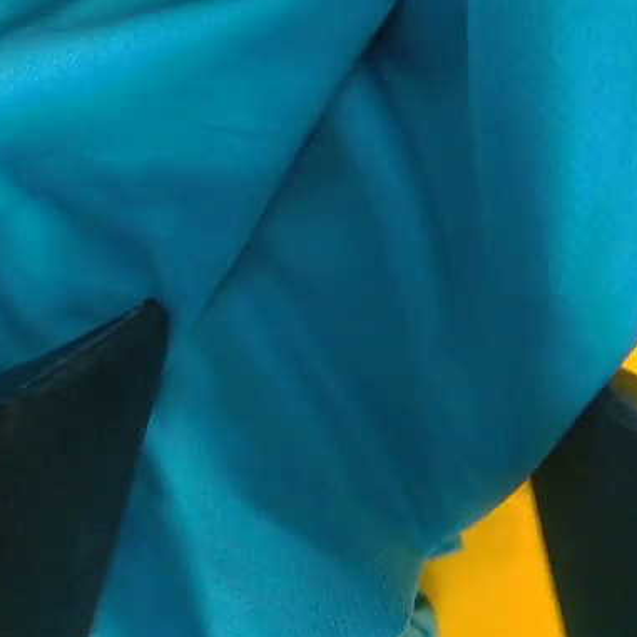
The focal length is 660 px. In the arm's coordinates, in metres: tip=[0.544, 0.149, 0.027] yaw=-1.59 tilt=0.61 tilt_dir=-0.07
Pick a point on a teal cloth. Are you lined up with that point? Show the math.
Teal cloth: at (415, 111)
Spot straight below the gripper: (332, 322)
Offset right in the picture ~ 0.015 m
Offset up in the picture ~ 0.048 m
Picture right, in the arm's axes = (cos(yaw), sin(yaw)) = (cos(-1.59), sin(-1.59)) = (-0.019, -1.000)
Picture up, in the arm's axes = (-sin(yaw), cos(yaw)) = (1.000, -0.019)
Move = offset right * picture right + offset up * picture up = 0.015 * (-0.019, -1.000) + 0.048 * (1.000, -0.019) = (0.048, -0.016) m
Target = tip + move = (0.544, 0.149) + (0.048, -0.016) = (0.592, 0.133) m
Distance to move = sqrt(0.048**2 + (-0.016)**2) = 0.051 m
Lined up (within 0.02 m)? 0.051 >= 0.02, so no
